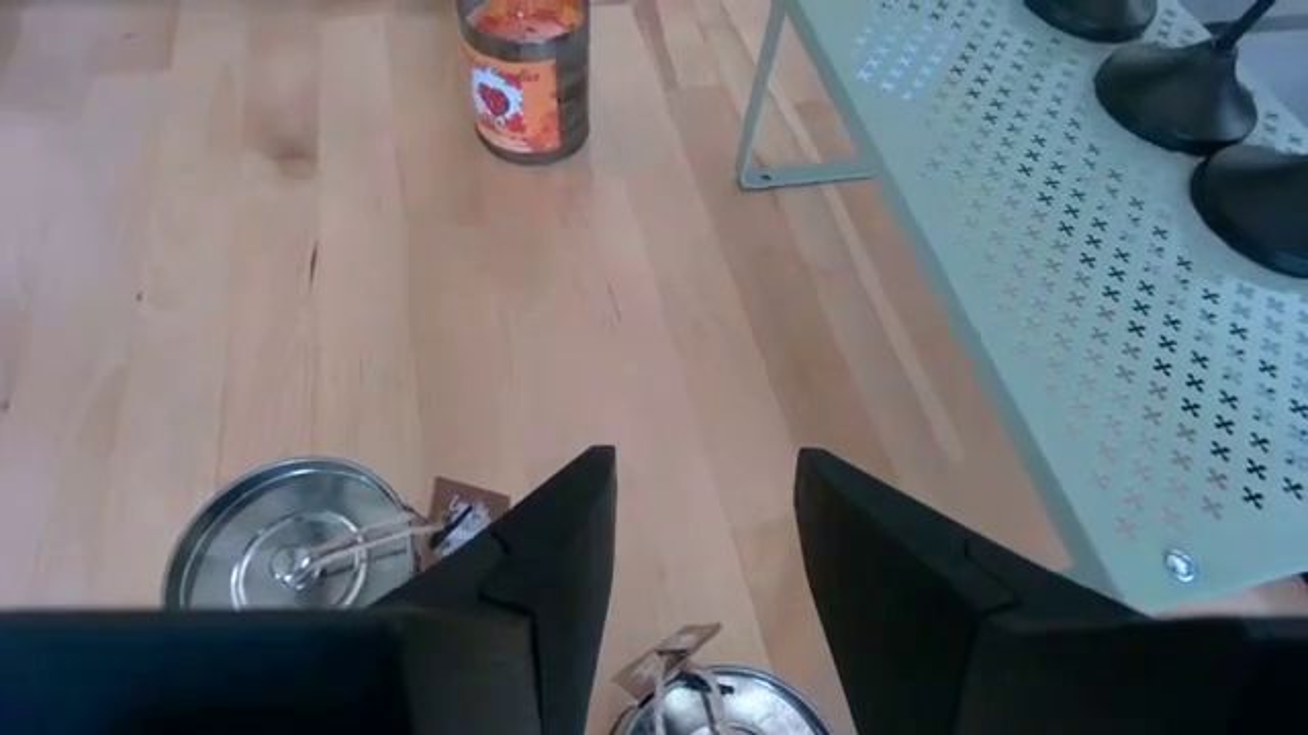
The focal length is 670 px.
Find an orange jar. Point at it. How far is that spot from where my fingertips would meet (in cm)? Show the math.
Where the fingertips would meet: at (714, 479), depth ≈ 10.9 cm
Orange jar: at (528, 76), depth ≈ 37.8 cm
Ahead = object depth − fingertip depth = 37.8 − 10.9 = 26.9 cm
Right of the fingertips ≈ -8.0 cm
Down from the fingertips ≈ -18.4 cm
Distance = √(ahead² + right² + down²) = √(26.9² + (-8.0)² + (-18.4)²) = 33.6 cm
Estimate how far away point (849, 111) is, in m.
0.289
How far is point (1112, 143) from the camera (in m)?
0.292
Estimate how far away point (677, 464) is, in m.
0.340
